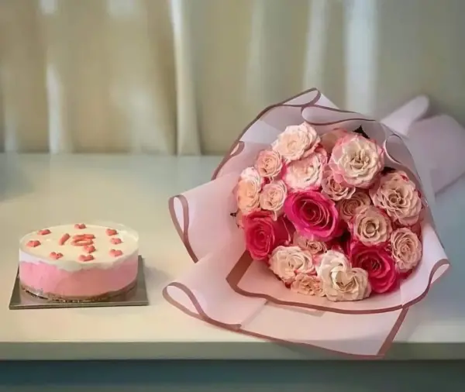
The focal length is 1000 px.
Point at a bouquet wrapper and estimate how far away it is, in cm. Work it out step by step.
Pixel: (254, 284)
Endpoints: (166, 287), (433, 212)
Size in pixels = √((433 - 166)² + (287 - 212)²) = 277 px
Real size ≈ 32.8 cm
Distance from the camera = focal length · real size / size in pixels = 1000 · 32.8 / 277 = 118.4 cm
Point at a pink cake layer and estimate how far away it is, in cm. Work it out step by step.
Pixel: (78, 278)
Endpoints: (21, 280), (136, 278)
Size in pixels = √((136 - 21)² + (280 - 278)²) = 115 px
Real size ≈ 13.3 cm
Distance from the camera = focal length · real size / size in pixels = 1000 · 13.3 / 115 = 115.7 cm
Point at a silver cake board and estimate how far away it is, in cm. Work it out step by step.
Pixel: (115, 300)
Endpoints: (9, 304), (146, 293)
Size in pixels = √((146 - 9)² + (304 - 293)²) = 137 px
Real size ≈ 16.0 cm
Distance from the camera = focal length · real size / size in pixels = 1000 · 16.0 / 137 = 116.8 cm
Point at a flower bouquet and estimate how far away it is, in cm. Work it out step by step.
Pixel: (310, 231)
Endpoints: (163, 291), (431, 191)
Size in pixels = √((431 - 163)² + (291 - 191)²) = 286 px
Real size ≈ 33.8 cm
Distance from the camera = focal length · real size / size in pixels = 1000 · 33.8 / 286 = 118.2 cm
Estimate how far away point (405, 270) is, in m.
1.181
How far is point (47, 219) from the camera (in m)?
1.459
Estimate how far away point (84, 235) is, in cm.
124.1
